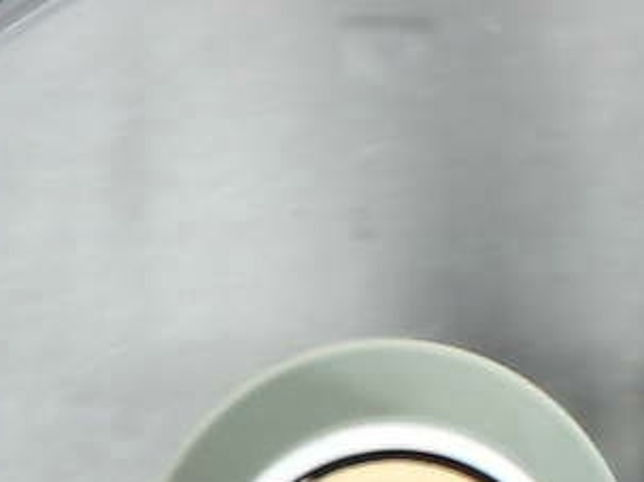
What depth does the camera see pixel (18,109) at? Around 46.5 cm.
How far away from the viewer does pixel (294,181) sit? Around 44.0 cm.
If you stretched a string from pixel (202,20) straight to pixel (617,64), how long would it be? Around 19.2 cm.
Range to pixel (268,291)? Around 42.7 cm.
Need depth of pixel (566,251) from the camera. Around 41.6 cm.
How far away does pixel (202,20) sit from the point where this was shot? Around 46.8 cm.
